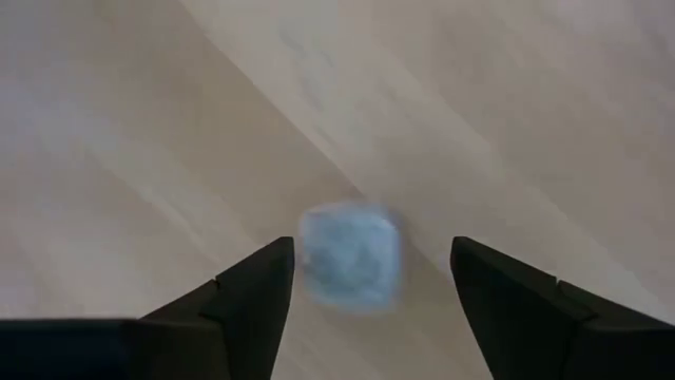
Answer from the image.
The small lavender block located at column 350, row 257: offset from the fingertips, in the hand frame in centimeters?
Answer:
left: 0.6 cm; down: 1.2 cm; forward: 1.7 cm
